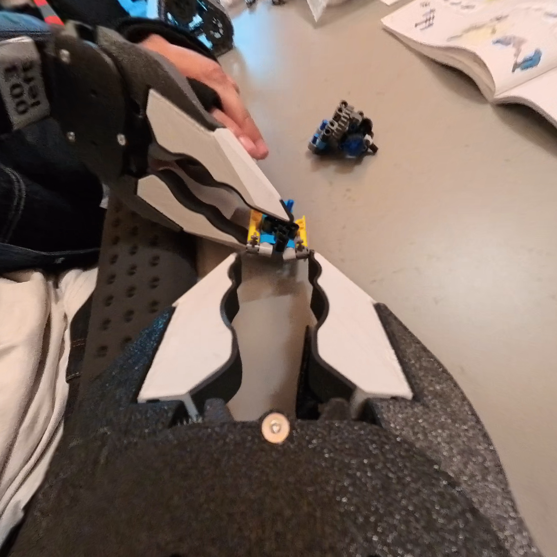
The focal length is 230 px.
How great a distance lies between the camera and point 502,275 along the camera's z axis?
14.1cm

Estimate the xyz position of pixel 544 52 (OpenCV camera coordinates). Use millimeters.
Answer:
(200, -170, 176)

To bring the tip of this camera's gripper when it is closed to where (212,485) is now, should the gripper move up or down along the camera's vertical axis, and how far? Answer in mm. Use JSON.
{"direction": "down", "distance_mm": 53}

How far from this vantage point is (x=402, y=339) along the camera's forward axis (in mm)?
77

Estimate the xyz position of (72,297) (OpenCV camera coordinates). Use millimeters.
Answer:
(-260, 24, 295)

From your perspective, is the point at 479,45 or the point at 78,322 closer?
the point at 479,45

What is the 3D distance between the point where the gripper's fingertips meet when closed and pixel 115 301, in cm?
14.6

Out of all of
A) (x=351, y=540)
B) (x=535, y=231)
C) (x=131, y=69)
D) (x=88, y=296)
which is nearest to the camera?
(x=351, y=540)

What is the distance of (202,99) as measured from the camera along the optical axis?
0.472ft

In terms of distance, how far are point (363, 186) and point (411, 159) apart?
0.141 feet

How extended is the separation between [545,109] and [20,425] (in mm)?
483

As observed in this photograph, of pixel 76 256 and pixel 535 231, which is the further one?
pixel 76 256

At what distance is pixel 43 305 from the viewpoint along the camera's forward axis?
0.261m

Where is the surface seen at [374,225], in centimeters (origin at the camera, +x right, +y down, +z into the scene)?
(7.3, -4.0, 17.8)

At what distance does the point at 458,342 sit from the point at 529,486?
0.065 metres

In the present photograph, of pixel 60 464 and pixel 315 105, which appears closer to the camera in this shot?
pixel 60 464

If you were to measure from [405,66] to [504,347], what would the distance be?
27.2 cm

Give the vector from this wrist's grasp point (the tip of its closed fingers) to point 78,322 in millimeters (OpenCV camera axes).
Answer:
(-229, 66, 117)

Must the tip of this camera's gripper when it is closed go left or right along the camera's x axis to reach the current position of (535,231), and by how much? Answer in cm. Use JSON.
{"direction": "right", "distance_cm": 16.0}

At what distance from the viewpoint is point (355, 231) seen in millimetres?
181

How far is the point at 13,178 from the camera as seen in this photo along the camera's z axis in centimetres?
27.1

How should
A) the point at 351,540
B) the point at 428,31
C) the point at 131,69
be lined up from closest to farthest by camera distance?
1. the point at 351,540
2. the point at 131,69
3. the point at 428,31

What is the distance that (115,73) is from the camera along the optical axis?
4.85 inches

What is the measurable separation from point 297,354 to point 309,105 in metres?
0.259

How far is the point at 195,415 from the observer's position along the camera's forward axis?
0.216 ft

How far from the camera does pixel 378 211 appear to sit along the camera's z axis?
0.181 meters

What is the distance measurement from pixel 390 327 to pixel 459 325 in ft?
0.287
